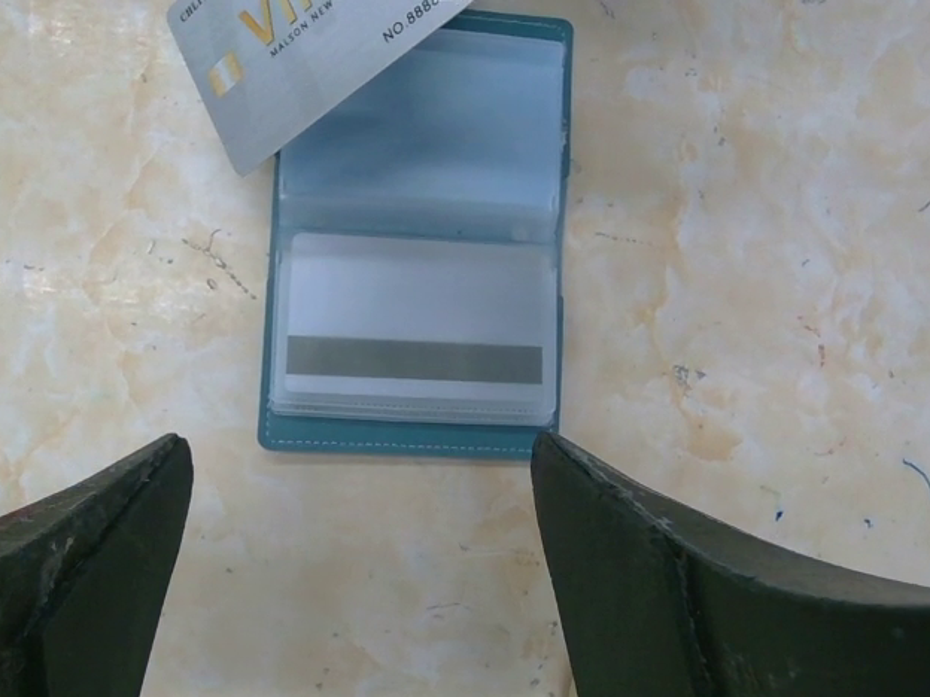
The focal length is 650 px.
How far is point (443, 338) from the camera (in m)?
0.216
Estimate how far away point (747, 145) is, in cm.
24.1
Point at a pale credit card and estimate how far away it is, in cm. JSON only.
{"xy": [282, 55], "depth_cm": 17.0}
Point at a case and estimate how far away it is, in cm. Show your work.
Location: (418, 201)
Edges: (273, 226), (561, 238)
Span in the image = √((561 - 273)² + (238 - 226)²) = 288 px
Real span ≈ 9.9 cm
Distance = focal length × real span / span in the image = 650 × 9.9 / 288 = 22.3 cm
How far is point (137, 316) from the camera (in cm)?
22.1
